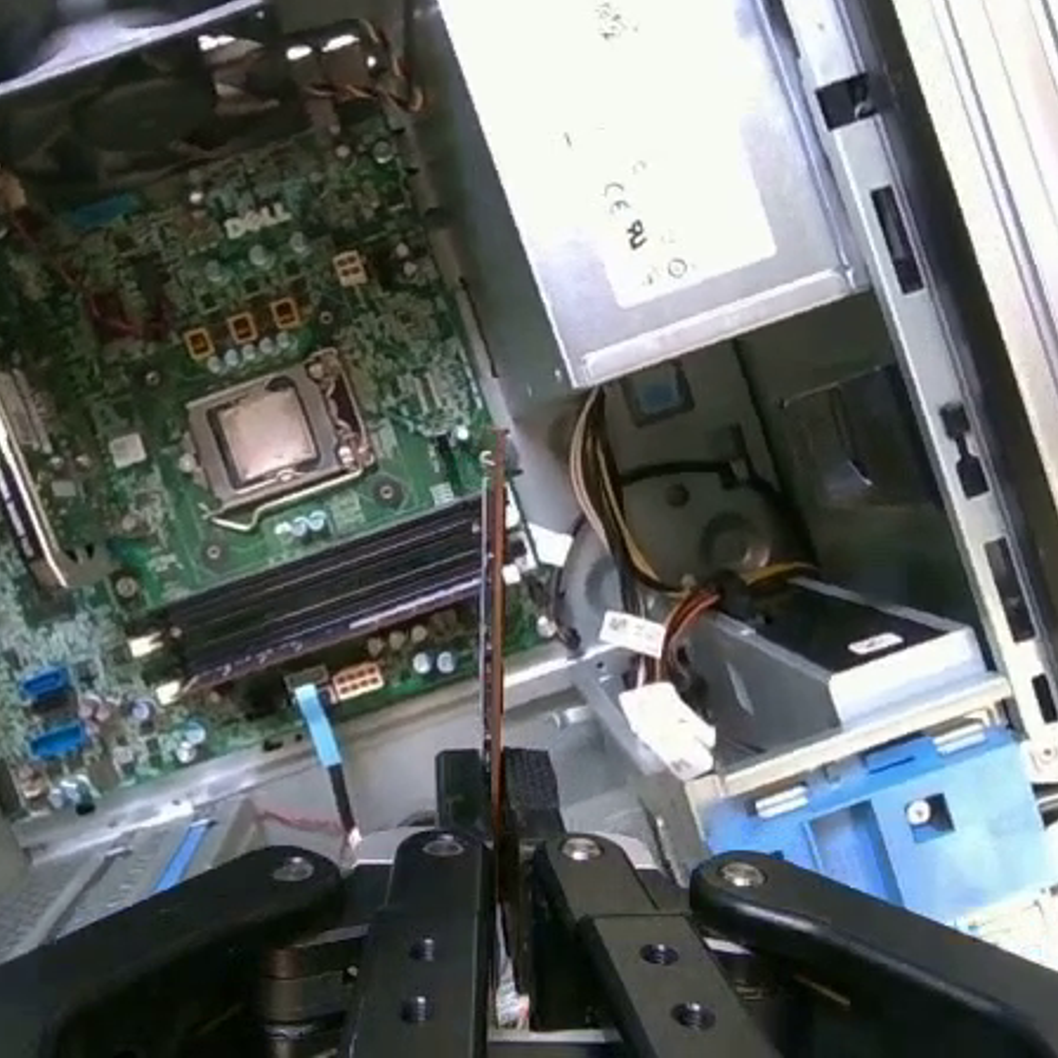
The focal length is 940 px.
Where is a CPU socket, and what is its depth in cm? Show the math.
Pixel: (277, 433)
Edges: (199, 459), (355, 405)
Size in the image = sqrt((355 - 199)^2 + (459 - 405)^2) = 165 px
Physical size: about 6.7 cm
Depth = focal length * physical size / size in the image = 940 * 6.7 / 165 = 38.2 cm
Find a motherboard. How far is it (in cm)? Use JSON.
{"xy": [171, 419], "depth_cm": 38.2}
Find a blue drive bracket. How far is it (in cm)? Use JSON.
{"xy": [969, 851], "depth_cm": 23.3}
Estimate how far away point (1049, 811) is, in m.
0.236
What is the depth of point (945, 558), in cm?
24.8
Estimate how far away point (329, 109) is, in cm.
34.8
